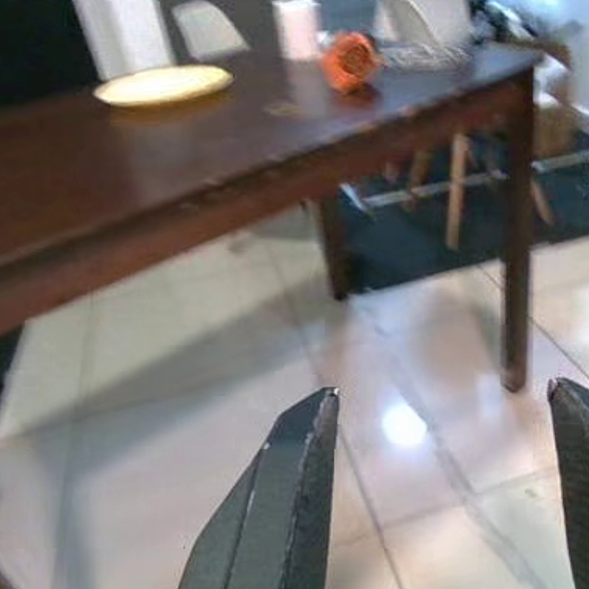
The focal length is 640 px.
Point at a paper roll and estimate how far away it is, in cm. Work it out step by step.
Location: (296, 13)
Opposite edges: (277, 27), (317, 27)
Size in pixels = 317 - 277 = 40 px
Real size ≈ 7.3 cm
Distance = focal length * real size / size in pixels = 640 * 7.3 / 40 = 116.8 cm
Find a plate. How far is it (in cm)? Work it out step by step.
Location: (163, 84)
Opposite edges: (95, 95), (231, 75)
Size in pixels = sqrt((231 - 95)^2 + (95 - 75)^2) = 137 px
Real size ≈ 22.4 cm
Distance = focal length * real size / size in pixels = 640 * 22.4 / 137 = 104.6 cm
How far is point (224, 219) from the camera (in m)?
0.72
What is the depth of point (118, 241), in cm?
65.1
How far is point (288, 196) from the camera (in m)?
0.78
